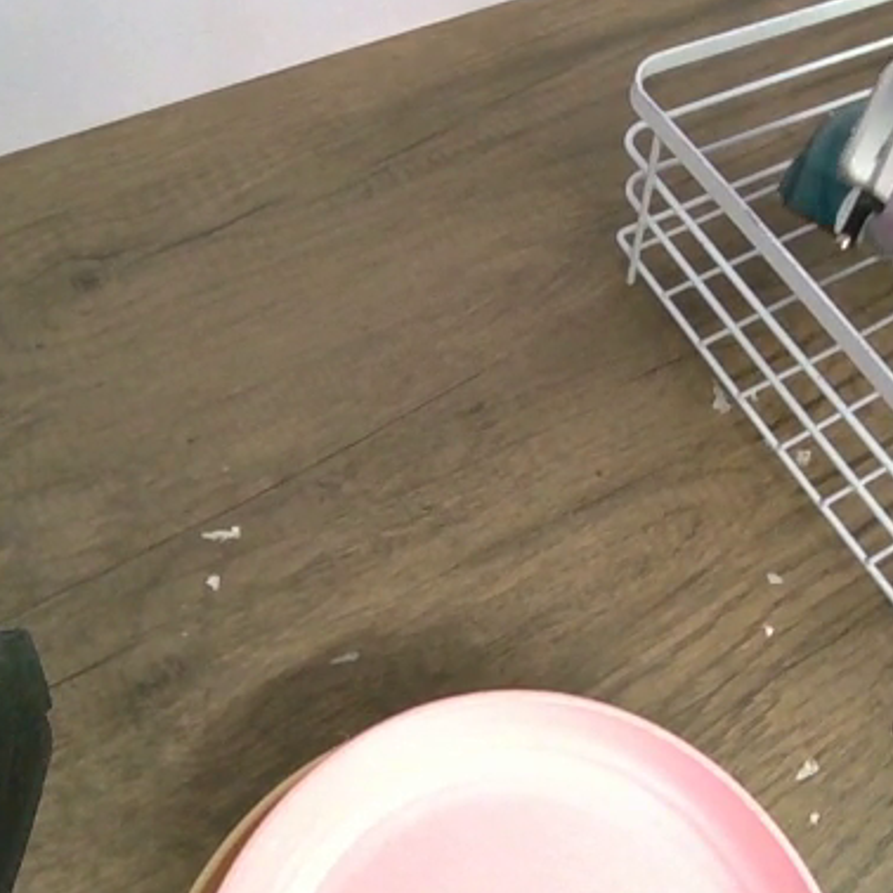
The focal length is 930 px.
**which way to slide the tan plate at 239,835 so it lines up with the gripper, left or right in the photo?
A. left
B. right**
B

**Seen from the wrist camera, is moving the pink plate at 487,797 toward the tan plate at 239,835 a move to the right or to the left?
A. right
B. left**
B

**So the gripper's too close to the tan plate at 239,835 — which way should it move in the image, up or down?
A. down
B. up**
B

